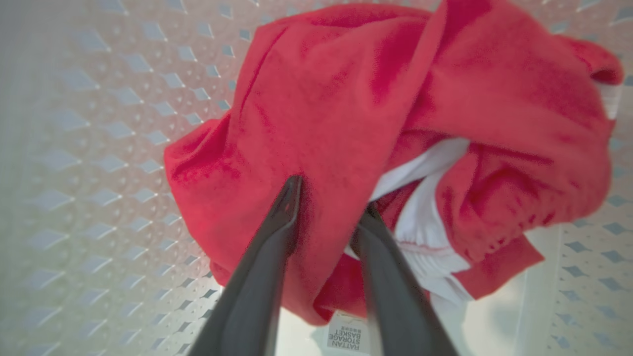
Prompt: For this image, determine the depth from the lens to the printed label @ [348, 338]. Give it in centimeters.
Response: 15.7

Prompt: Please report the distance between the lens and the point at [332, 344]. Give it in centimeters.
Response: 15.9

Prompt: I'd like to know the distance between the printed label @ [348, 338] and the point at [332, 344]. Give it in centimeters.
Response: 1.2

